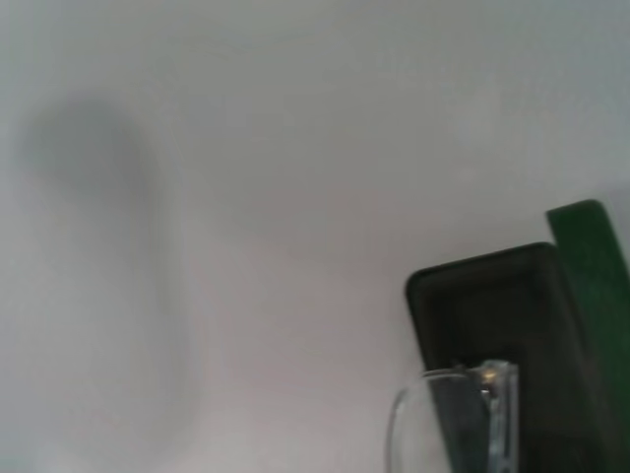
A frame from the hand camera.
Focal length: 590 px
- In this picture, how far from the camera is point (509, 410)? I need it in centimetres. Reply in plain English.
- Its depth is about 23.2cm.
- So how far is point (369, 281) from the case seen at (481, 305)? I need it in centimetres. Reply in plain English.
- Somewhere around 4.7cm.
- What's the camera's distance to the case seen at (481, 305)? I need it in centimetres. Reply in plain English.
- It's about 24.4cm away.
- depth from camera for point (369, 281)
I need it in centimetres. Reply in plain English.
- Roughly 25.6cm from the viewpoint.
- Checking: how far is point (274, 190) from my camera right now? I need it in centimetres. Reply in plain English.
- About 27.1cm.
